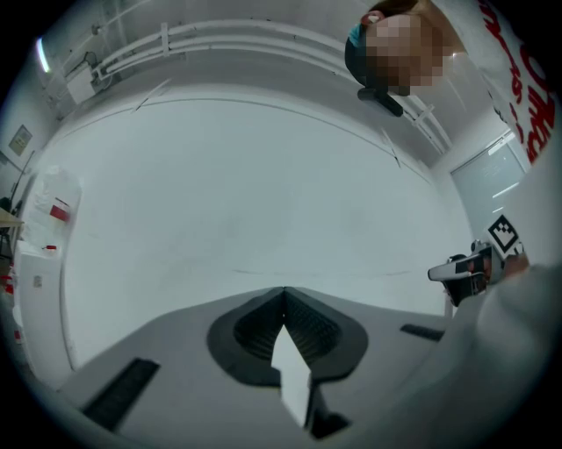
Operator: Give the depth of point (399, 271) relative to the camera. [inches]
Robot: Its depth is about 22.1 inches.
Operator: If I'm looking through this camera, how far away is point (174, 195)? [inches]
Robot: Somewhere near 16.2 inches.
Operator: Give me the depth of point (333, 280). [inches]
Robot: Point (333, 280) sits about 18.2 inches away.
